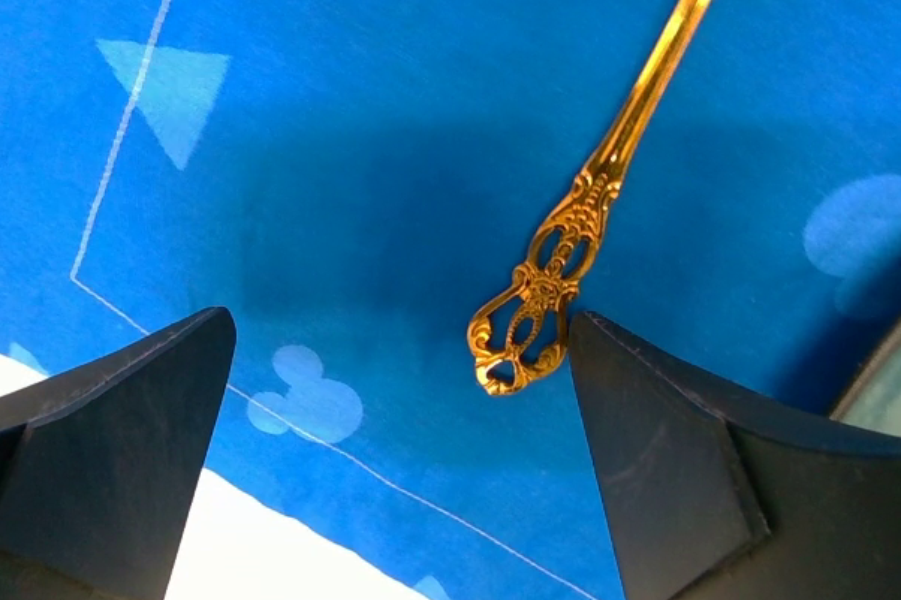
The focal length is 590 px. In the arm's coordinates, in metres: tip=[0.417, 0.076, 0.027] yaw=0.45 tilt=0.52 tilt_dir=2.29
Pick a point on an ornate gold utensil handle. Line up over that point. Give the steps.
Ornate gold utensil handle: pixel (545, 282)
Spot straight below the gripper: (404, 311)
Offset right in the image ≈ 0.036 m
Offset up in the image ≈ 0.013 m
Image right, in the arm's axes = (cos(yaw), sin(yaw)) = (cos(0.45), sin(0.45)) = (0.900, 0.435)
Image up, in the arm's axes = (-sin(yaw), cos(yaw)) = (-0.435, 0.900)
Move = offset right · image right + offset up · image up = 0.036 · (0.900, 0.435) + 0.013 · (-0.435, 0.900) = (0.027, 0.027) m
New position = tip + move = (0.417, 0.076) + (0.027, 0.027) = (0.444, 0.103) m
Distance to move = √(0.027² + 0.027²) = 0.038 m
Lined up to begin with (within 0.02 m)? 0.038 ≥ 0.02, so no
